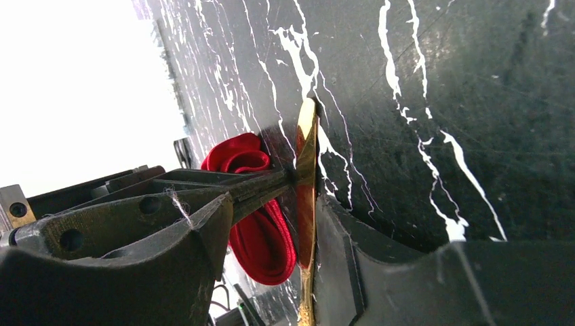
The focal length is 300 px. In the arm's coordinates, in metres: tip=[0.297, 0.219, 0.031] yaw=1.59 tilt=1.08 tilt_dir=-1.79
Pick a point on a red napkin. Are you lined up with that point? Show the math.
Red napkin: pixel (260, 237)
Where the gripper would land, going straight down: (311, 185)
Error right in the image: about -0.037 m
Error up in the image: about -0.073 m
Image right, in the arm's axes = (cos(yaw), sin(yaw)) = (cos(1.59), sin(1.59)) = (-0.019, 1.000)
Image up, in the arm's axes = (-sin(yaw), cos(yaw)) = (-1.000, -0.019)
Move = error right * image right + error up * image up = -0.037 * (-0.019, 1.000) + (-0.073) * (-1.000, -0.019) = (0.074, -0.036) m
New position = tip + move = (0.297, 0.219) + (0.074, -0.036) = (0.371, 0.183) m
Length of the move = sqrt(0.074^2 + (-0.036)^2) = 0.082 m
Lined up (within 0.02 m)? 0.082 >= 0.02, so no
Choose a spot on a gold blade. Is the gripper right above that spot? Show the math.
Gold blade: pixel (306, 142)
Where the gripper would land, going straight down: (311, 185)
Error right in the image: about -0.007 m
Error up in the image: about 0.023 m
Image right, in the arm's axes = (cos(yaw), sin(yaw)) = (cos(1.59), sin(1.59)) = (-0.019, 1.000)
Image up, in the arm's axes = (-sin(yaw), cos(yaw)) = (-1.000, -0.019)
Move = error right * image right + error up * image up = -0.007 * (-0.019, 1.000) + 0.023 * (-1.000, -0.019) = (-0.023, -0.007) m
New position = tip + move = (0.297, 0.219) + (-0.023, -0.007) = (0.274, 0.212) m
Length of the move = sqrt((-0.023)^2 + (-0.007)^2) = 0.024 m
Lined up (within 0.02 m)? 0.024 >= 0.02, so no
